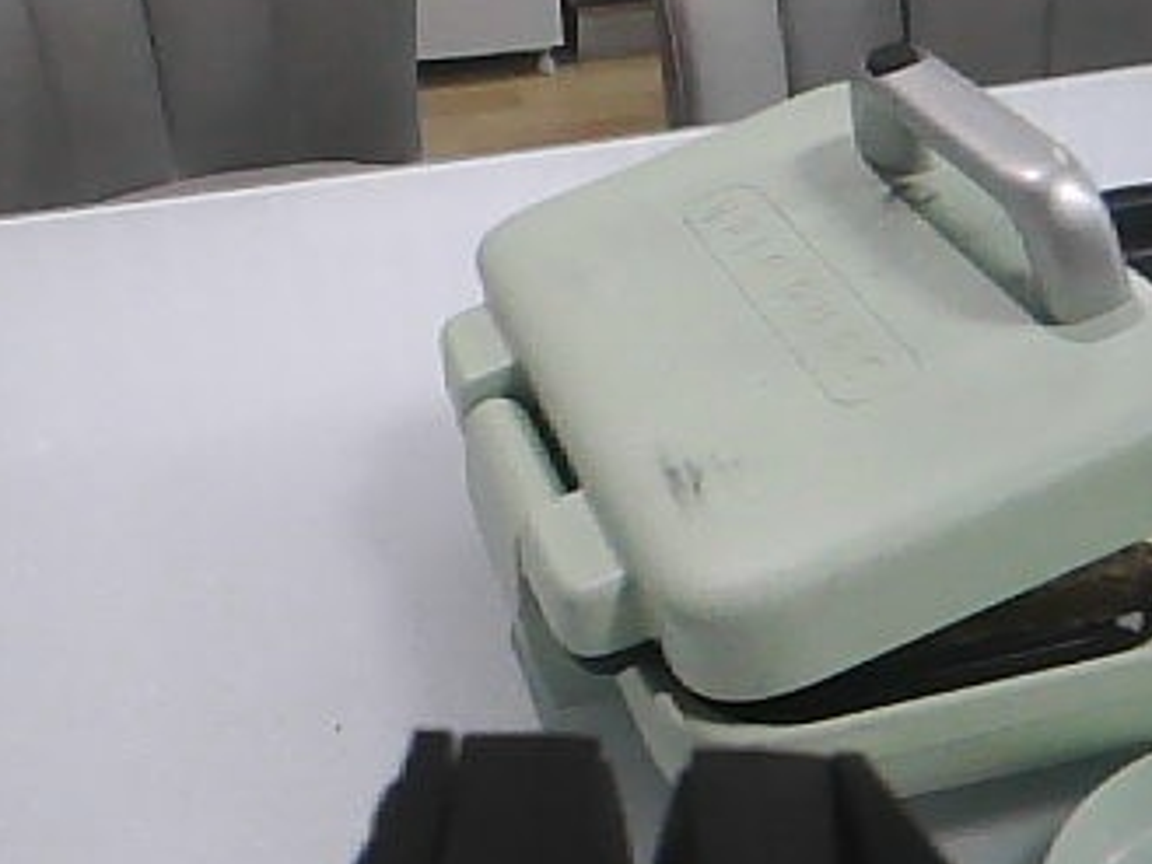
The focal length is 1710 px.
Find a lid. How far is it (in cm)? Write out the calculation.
Position in the image: (852, 397)
Endpoints: (515, 513), (1120, 254)
Size in the image = sqrt((1120 - 515)^2 + (513 - 254)^2) = 658 px
True size: about 17.9 cm
Distance = focal length * true size / size in the image = 1710 * 17.9 / 658 = 46.5 cm
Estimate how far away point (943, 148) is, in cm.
49.1
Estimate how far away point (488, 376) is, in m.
0.55
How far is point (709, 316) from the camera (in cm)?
51.3
